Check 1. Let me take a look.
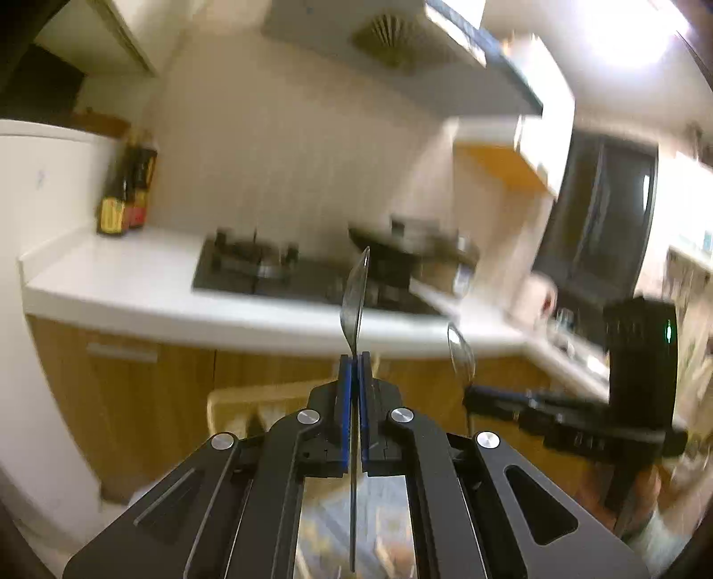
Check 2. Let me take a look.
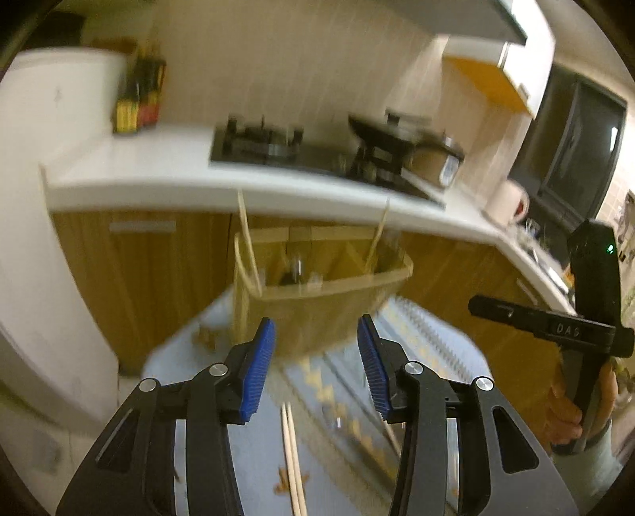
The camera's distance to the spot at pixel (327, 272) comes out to 30.4 cm.
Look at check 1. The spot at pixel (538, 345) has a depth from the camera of 92.1 cm.
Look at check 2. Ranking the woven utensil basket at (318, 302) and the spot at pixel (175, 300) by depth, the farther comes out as the spot at pixel (175, 300).
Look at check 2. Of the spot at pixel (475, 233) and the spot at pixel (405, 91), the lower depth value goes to the spot at pixel (475, 233).
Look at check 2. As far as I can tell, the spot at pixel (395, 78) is 83.0 cm from the camera.
